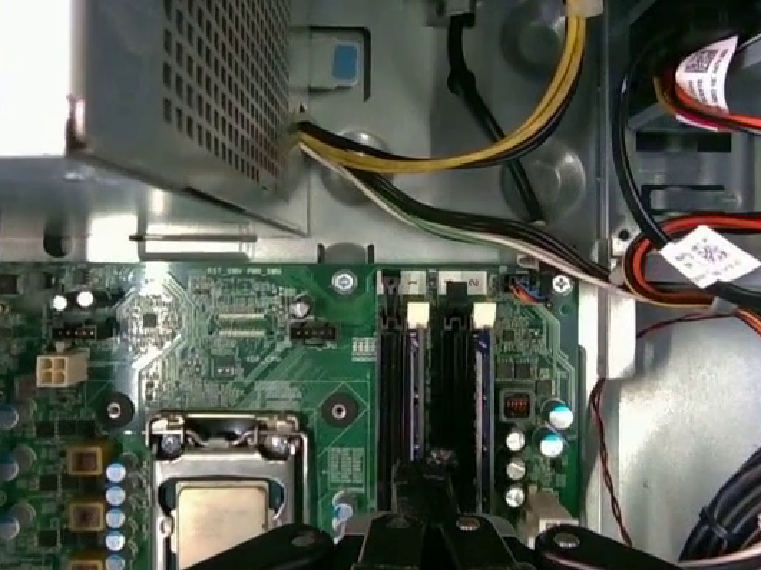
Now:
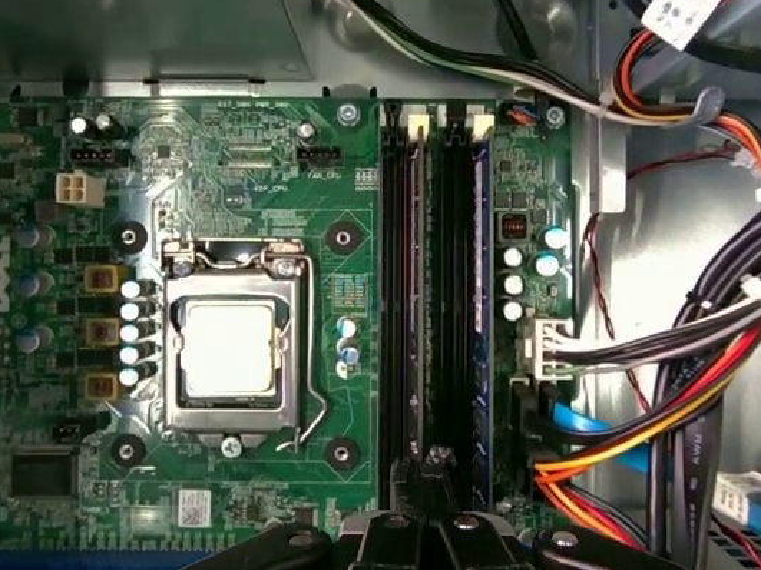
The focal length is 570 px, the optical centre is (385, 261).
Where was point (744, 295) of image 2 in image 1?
out of view
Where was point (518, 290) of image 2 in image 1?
[520, 475]
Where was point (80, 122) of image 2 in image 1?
[61, 300]
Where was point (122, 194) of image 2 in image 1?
[107, 364]
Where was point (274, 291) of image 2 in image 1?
[267, 473]
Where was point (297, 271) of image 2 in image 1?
[291, 449]
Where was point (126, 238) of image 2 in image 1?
[112, 412]
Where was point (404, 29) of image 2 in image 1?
[405, 199]
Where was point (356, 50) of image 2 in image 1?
[353, 204]
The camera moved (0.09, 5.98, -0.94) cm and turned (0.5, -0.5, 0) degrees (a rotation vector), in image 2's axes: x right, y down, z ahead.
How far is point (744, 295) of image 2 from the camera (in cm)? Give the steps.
In image 1: out of view, so can't triangulate
Depth by eye ≈ 14.8 cm
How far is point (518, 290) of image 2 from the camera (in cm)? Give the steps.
In image 1: (520, 475)
Lens distortion: small
Corrected for the turn = (520, 475) rotated by (-0.5, 0.5, 0) degrees = (526, 481)
Parallax in y = 481 − 290 = 191 px
Pixels from centre = 481 − 261 = 220 px
Depth = (focal length × move down − pixels from centre × move ahead) / parallax = (570 × 5.98 − 220 × (-0.94)) / 191 = (3408.6 − (-206.8)) / 191 = 3615.4 / 191 = 18.9 cm
